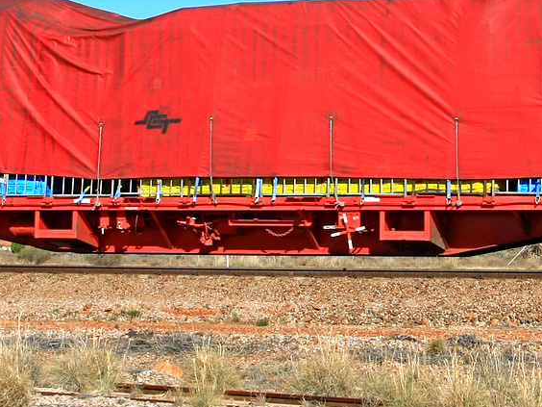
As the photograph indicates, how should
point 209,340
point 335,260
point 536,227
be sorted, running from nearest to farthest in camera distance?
point 209,340
point 536,227
point 335,260

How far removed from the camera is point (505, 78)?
13574mm

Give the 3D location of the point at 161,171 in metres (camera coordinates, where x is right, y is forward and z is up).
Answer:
(-1.64, 14.85, 0.49)

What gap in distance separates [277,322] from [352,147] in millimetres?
2944

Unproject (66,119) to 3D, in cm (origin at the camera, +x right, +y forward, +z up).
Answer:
(-320, 1543, 132)

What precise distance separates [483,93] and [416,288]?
9.57 ft

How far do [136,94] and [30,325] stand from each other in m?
4.38

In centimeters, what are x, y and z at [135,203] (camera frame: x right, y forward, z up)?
(-205, 1503, 1)

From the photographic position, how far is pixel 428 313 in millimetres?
12585

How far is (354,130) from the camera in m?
14.2

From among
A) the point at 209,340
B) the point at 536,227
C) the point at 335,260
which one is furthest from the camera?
the point at 335,260

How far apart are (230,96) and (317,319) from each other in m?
3.86

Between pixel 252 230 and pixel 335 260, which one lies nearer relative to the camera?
pixel 252 230

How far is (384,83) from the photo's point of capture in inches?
553

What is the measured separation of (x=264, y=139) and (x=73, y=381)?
20.7ft

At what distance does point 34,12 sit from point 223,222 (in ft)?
15.3

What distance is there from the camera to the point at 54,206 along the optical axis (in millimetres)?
15228

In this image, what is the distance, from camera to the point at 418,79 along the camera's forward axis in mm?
13908

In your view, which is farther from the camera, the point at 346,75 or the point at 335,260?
the point at 335,260

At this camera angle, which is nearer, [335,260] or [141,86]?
[141,86]

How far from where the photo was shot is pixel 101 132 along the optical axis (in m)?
15.3

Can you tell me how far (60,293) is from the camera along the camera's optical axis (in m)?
14.4

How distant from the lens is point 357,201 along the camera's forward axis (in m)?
14.1
